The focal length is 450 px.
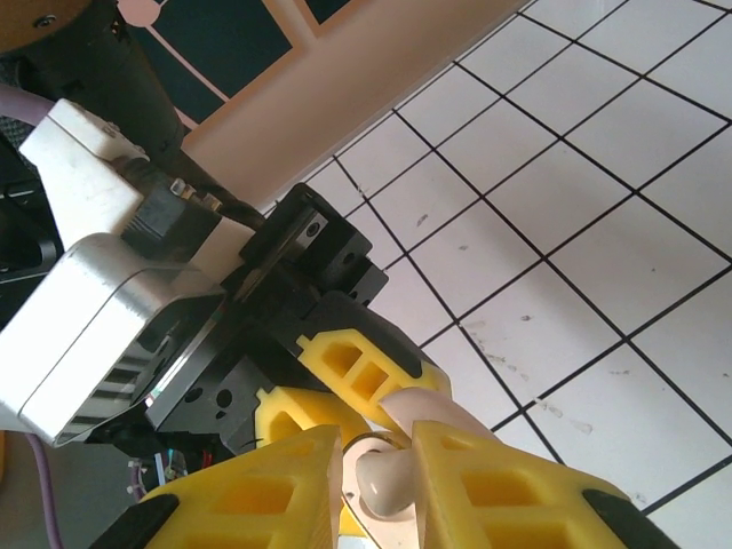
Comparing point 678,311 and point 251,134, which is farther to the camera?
point 251,134

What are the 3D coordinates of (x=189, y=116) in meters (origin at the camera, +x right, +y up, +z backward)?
(-0.224, 0.207, -0.571)

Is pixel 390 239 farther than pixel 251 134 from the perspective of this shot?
No

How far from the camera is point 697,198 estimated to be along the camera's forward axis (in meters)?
0.382

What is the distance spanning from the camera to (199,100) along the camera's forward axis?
0.564 meters

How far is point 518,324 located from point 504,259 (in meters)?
0.069

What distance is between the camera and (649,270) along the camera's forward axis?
1.226 feet

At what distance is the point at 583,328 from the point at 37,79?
0.385 m

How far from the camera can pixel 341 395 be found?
5.49 inches

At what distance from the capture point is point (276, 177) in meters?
0.664

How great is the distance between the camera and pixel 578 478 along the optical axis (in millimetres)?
65

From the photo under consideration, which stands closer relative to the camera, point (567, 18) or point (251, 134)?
point (567, 18)

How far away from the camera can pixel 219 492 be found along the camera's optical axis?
6.6 centimetres

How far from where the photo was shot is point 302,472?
69 millimetres

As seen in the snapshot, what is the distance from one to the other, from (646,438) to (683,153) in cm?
25.6

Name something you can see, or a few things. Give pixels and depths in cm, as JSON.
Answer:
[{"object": "earbud", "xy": [387, 494], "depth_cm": 11.0}]

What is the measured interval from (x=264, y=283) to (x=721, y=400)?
0.340m

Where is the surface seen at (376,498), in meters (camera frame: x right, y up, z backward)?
(0.003, -0.054, -0.110)
